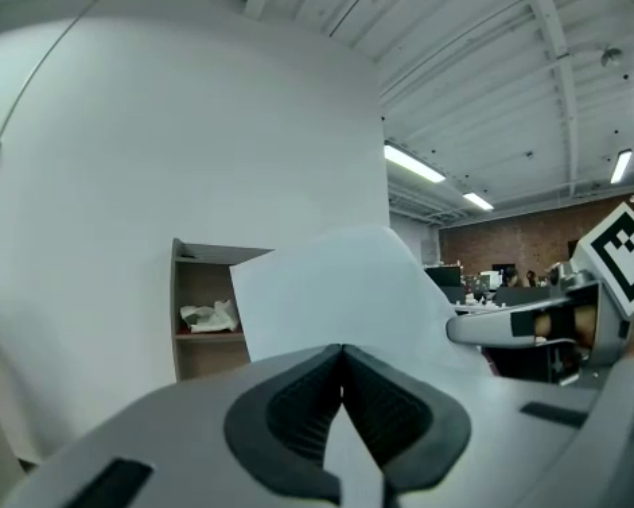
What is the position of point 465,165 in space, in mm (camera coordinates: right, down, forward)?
(2275, -1392, 2507)

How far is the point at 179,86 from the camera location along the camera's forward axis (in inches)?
24.66

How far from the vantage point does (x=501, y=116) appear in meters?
1.420

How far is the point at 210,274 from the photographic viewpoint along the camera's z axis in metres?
0.667

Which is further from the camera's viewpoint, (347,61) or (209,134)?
(347,61)

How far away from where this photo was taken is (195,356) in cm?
61.4

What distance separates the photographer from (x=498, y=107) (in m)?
1.317

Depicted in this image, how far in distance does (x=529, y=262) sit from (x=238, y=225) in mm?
5556

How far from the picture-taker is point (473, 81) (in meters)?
1.152

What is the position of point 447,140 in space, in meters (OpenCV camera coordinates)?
(1.636, -1.454, 2.060)

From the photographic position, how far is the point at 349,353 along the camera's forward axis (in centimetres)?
10.1

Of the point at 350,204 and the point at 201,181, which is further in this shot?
the point at 350,204

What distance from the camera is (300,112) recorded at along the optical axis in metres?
0.880

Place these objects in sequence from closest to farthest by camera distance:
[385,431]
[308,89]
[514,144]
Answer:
[385,431] < [308,89] < [514,144]

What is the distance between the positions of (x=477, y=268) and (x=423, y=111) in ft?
13.786

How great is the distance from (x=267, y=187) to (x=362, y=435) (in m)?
0.815

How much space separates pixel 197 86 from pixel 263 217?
2.149ft

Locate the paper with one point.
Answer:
[329, 295]
